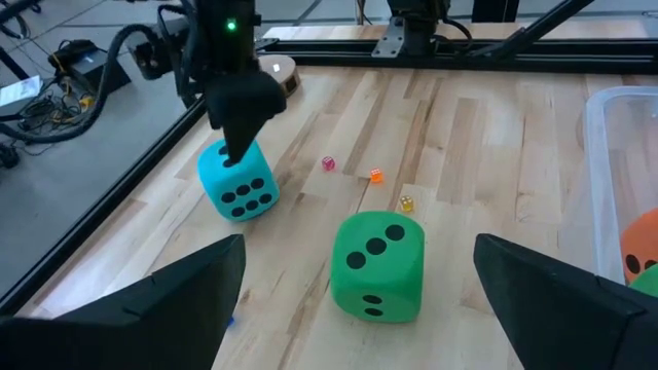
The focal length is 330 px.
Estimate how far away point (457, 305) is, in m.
0.32
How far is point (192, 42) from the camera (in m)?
0.29
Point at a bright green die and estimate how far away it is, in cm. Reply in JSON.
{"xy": [380, 237], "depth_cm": 29.1}
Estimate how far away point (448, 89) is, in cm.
54.9
